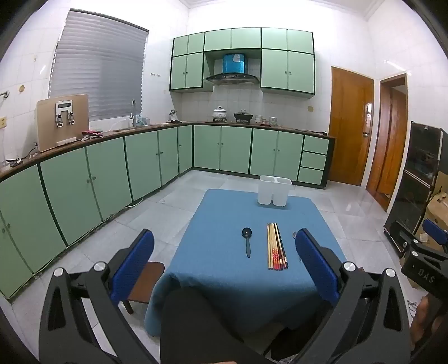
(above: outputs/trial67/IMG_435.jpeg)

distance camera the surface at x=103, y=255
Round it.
38 inches

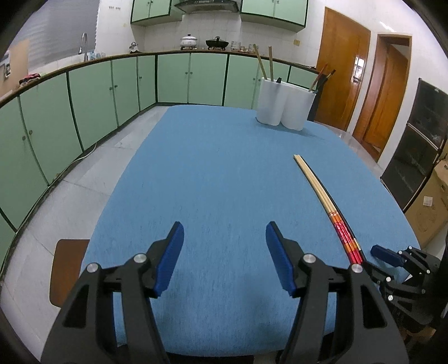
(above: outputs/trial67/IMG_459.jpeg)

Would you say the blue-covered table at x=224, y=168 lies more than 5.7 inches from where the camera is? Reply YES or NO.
YES

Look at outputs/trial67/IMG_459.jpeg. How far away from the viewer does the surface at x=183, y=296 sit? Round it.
5 inches

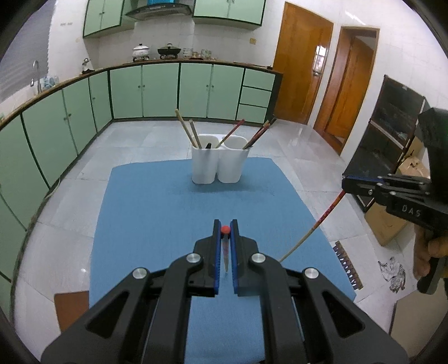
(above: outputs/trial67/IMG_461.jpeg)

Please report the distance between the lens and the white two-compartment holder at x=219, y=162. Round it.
18 inches

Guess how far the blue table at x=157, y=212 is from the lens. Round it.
15 inches

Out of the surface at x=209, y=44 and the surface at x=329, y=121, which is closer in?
the surface at x=209, y=44

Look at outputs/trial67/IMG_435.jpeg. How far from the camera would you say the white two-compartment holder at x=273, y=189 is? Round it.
30 inches

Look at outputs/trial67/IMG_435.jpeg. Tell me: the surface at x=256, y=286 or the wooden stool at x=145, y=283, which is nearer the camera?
the surface at x=256, y=286

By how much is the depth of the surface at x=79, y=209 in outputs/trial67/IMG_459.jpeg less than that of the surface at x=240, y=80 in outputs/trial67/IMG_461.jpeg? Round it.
40 inches

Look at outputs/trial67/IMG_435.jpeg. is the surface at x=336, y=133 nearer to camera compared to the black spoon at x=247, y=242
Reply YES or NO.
NO

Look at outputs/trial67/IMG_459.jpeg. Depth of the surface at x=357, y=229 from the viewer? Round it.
8 inches

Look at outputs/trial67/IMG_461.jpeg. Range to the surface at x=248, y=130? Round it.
80 inches

